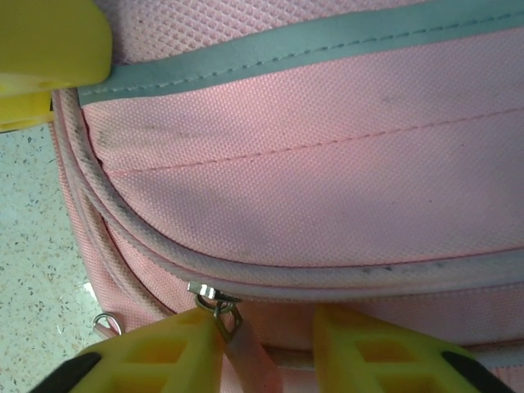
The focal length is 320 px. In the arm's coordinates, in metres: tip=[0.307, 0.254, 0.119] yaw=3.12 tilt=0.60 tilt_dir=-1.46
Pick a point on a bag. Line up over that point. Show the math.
Bag: at (327, 188)
Spot straight below the gripper: (267, 318)
Offset right in the image ≈ 0.016 m
Offset up in the image ≈ 0.033 m
Image right, in the arm's axes = (cos(yaw), sin(yaw)) = (cos(3.12), sin(3.12)) = (-1.000, 0.022)
Image up, in the arm's axes = (-sin(yaw), cos(yaw)) = (-0.022, -1.000)
Move = offset right * image right + offset up * image up = 0.016 * (-1.000, 0.022) + 0.033 * (-0.022, -1.000) = (-0.017, -0.033) m
New position = tip + move = (0.307, 0.254) + (-0.017, -0.033) = (0.290, 0.221) m
Distance to move = sqrt((-0.017)^2 + (-0.033)^2) = 0.037 m
Lined up before the move (within 0.02 m)? 0.037 >= 0.02, so no
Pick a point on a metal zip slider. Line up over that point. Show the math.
Metal zip slider: at (206, 291)
Spot straight below the gripper: (267, 318)
Offset right in the image ≈ -0.012 m
Offset up in the image ≈ 0.010 m
Image right, in the arm's axes = (cos(yaw), sin(yaw)) = (cos(3.12), sin(3.12)) = (-1.000, 0.022)
Image up, in the arm's axes = (-sin(yaw), cos(yaw)) = (-0.022, -1.000)
Move = offset right * image right + offset up * image up = -0.012 * (-1.000, 0.022) + 0.010 * (-0.022, -1.000) = (0.012, -0.010) m
New position = tip + move = (0.307, 0.254) + (0.012, -0.010) = (0.319, 0.244) m
Distance to move = sqrt(0.012^2 + (-0.010)^2) = 0.016 m
Lined up before the move (within 0.02 m)? 0.016 < 0.02, so yes
